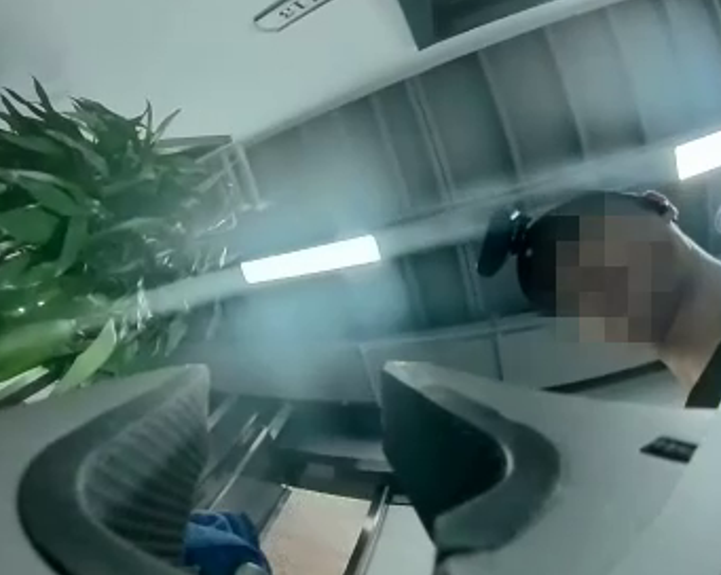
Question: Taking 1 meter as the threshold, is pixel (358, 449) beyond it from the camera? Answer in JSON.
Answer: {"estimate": true}

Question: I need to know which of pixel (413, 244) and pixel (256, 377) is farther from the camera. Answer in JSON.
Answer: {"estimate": "pixel (256, 377)"}

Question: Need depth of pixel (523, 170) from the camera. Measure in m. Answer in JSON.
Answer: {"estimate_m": 1.96}

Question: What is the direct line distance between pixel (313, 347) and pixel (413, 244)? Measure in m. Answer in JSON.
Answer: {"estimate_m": 1.18}

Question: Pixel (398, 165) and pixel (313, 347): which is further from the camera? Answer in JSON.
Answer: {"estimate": "pixel (313, 347)"}

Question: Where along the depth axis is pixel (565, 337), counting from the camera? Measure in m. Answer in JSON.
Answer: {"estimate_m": 2.13}

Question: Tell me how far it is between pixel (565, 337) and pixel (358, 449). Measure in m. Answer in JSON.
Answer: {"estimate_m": 1.92}

